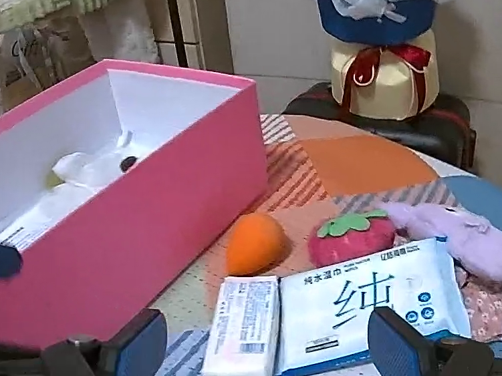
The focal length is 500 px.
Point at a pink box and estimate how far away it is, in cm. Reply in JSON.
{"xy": [104, 264], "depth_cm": 31.1}
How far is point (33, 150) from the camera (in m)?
0.46
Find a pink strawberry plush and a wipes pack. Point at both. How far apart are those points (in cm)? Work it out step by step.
Pink strawberry plush: pixel (349, 236), depth ≈ 34.9 cm
Wipes pack: pixel (327, 306), depth ≈ 31.7 cm
Offset across the image ≈ 4.7 cm
Depth offset = 34.9 − 31.7 = 3.2 cm
Total distance = √(offset across the image² + depth offset²) = √(4.7² + 3.2²) = 5.7 cm
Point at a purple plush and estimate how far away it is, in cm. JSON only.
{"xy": [483, 248], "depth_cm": 30.0}
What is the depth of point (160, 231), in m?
0.35
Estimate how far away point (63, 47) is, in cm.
144.5
